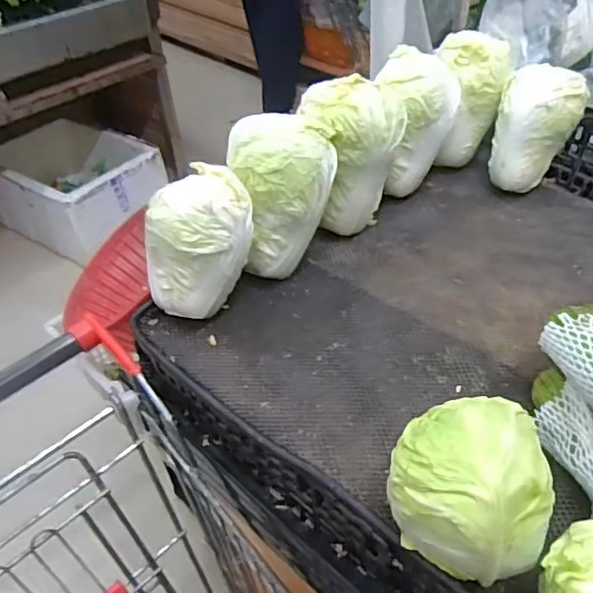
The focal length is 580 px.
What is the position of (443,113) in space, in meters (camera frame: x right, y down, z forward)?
(0.202, -0.245, 0.818)

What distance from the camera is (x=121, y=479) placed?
0.63 meters

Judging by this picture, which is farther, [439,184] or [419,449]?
[439,184]

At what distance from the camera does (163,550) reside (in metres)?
0.69

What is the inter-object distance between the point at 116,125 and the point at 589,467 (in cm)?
217.7

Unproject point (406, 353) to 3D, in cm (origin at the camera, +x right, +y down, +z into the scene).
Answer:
(12.6, 6.7, 65.8)

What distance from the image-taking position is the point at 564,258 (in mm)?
775

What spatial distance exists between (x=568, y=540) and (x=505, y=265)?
0.42 m

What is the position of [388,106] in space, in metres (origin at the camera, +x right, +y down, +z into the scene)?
(0.112, -0.226, 0.730)

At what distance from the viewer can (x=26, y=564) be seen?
1.869 feet

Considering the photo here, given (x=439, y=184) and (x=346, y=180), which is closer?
(x=346, y=180)

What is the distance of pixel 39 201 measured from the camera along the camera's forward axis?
6.373ft

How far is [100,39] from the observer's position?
2004mm

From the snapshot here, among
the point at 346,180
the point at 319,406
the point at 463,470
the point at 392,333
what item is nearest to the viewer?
the point at 463,470

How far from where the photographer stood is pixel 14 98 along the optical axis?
185.9 centimetres

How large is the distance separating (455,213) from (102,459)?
577 millimetres

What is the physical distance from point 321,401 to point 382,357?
0.09 metres

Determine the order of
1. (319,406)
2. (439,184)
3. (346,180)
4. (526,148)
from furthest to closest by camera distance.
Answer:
(439,184) > (526,148) > (346,180) > (319,406)

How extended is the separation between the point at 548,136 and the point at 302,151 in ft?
1.26

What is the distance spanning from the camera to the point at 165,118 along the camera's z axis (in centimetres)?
237.8

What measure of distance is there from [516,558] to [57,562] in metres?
0.46

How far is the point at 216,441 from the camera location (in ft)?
2.22

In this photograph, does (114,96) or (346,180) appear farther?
(114,96)
